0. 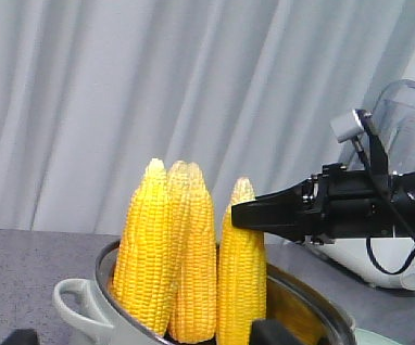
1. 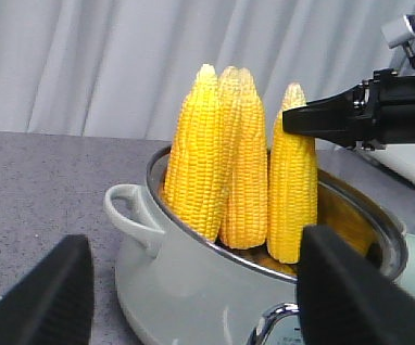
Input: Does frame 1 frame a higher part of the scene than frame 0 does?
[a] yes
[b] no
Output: b
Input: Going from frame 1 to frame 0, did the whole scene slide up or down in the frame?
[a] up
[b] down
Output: b
